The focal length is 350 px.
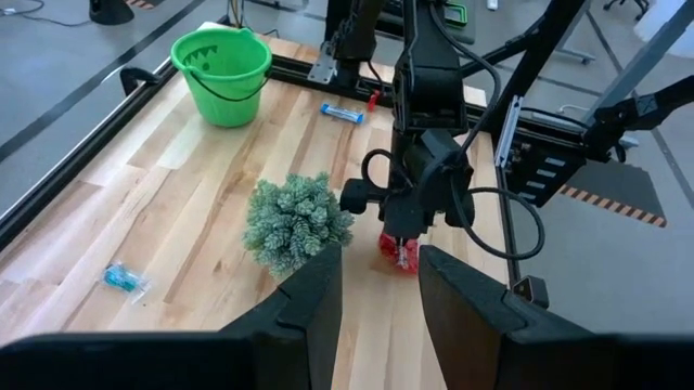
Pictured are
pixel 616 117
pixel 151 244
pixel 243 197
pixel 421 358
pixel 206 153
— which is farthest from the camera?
pixel 616 117

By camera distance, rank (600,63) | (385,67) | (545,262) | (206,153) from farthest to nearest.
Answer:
(600,63)
(545,262)
(385,67)
(206,153)

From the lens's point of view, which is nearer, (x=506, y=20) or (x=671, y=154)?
(x=671, y=154)

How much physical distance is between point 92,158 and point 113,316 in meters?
0.294

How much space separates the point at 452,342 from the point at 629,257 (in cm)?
224.1

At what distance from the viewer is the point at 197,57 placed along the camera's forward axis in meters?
0.660

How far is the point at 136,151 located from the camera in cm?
61.1

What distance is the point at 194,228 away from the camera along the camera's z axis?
1.762 ft

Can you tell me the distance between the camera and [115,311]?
44.3cm

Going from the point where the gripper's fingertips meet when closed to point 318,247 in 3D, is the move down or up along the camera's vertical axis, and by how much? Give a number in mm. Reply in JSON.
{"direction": "down", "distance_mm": 40}

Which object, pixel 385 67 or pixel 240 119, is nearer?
pixel 240 119

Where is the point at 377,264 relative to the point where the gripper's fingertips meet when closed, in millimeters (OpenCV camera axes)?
(33, 85, 440)

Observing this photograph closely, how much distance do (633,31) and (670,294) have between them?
353.9 cm

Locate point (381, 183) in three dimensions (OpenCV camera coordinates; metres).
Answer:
(0.058, -0.027, 0.661)

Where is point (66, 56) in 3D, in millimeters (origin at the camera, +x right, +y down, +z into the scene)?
(-1667, -832, 2042)

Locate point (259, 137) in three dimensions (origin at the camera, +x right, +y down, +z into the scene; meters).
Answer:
(-0.176, -0.119, 0.684)

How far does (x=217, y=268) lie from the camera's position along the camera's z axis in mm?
503

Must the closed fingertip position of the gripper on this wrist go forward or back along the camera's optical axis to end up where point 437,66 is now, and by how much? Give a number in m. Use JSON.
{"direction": "forward", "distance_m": 0.290}

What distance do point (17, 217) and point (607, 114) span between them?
109.5cm

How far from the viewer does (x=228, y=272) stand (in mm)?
501

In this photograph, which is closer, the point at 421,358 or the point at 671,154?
the point at 421,358

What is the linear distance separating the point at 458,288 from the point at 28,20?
10.336ft

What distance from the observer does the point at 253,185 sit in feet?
1.992

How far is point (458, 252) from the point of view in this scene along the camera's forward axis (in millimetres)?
588

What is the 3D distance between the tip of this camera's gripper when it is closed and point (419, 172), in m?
0.287

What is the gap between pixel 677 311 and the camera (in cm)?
162.2

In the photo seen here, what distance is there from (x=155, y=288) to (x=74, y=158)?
0.278 meters
